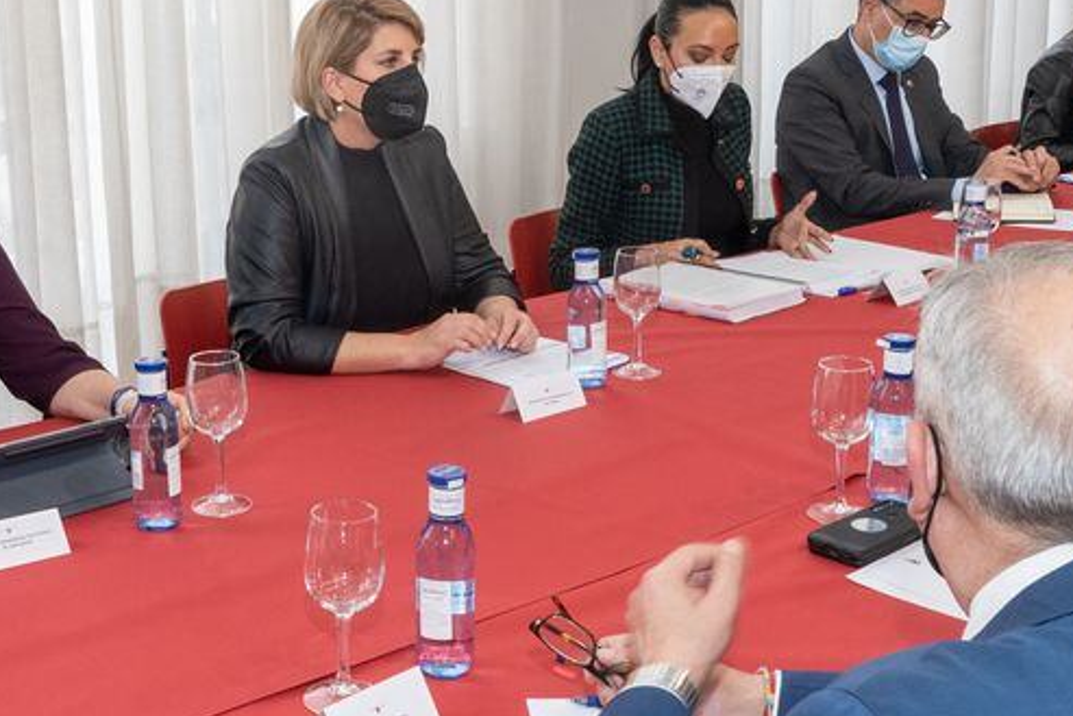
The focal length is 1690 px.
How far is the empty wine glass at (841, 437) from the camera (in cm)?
254.3
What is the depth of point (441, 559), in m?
1.974
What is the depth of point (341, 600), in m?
1.854
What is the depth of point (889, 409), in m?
2.533
